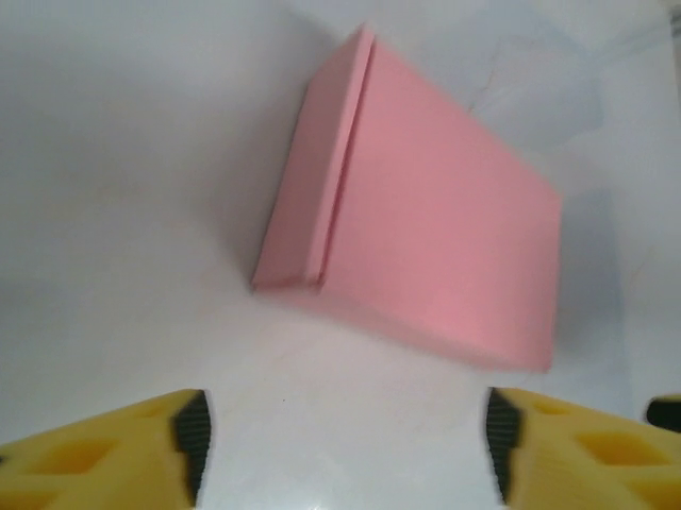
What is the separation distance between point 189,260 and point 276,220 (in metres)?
0.036

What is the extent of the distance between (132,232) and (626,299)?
0.423 m

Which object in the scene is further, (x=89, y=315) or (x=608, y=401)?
(x=608, y=401)

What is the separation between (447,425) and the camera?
219mm

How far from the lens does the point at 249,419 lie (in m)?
0.154

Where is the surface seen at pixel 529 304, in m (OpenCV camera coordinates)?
(0.091, 0.024, 0.201)

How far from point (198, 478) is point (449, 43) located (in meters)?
0.268

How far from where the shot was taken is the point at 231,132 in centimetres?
16.3

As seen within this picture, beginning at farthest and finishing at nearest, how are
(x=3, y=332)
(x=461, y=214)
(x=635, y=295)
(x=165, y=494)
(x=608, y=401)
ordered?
(x=635, y=295)
(x=608, y=401)
(x=461, y=214)
(x=3, y=332)
(x=165, y=494)

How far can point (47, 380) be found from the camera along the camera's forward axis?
4.69 inches

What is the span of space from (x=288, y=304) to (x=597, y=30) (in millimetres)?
455

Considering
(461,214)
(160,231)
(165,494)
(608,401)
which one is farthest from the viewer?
(608,401)

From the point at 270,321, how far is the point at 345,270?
45mm

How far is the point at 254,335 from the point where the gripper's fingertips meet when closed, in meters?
0.074

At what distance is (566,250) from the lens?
325 millimetres

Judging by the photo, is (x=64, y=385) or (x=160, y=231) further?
(x=160, y=231)

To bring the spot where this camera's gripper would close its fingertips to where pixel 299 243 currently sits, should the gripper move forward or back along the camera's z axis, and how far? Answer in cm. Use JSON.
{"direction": "forward", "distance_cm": 4.4}

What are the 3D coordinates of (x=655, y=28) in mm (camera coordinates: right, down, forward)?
(421, -303, 555)

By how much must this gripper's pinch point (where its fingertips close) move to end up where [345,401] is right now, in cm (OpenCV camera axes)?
(0.0, 2.9, 8.8)

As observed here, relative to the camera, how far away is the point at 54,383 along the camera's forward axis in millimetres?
120

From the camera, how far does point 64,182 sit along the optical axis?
0.417 feet

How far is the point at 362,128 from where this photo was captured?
5.81 inches

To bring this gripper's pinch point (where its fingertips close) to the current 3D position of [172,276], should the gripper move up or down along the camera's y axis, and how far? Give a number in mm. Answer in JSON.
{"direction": "up", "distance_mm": 27}

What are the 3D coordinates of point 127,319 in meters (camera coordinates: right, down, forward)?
(-0.069, 0.021, 0.133)

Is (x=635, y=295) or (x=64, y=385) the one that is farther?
(x=635, y=295)

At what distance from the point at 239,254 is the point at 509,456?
112 millimetres

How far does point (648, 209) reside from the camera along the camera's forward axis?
45.5cm
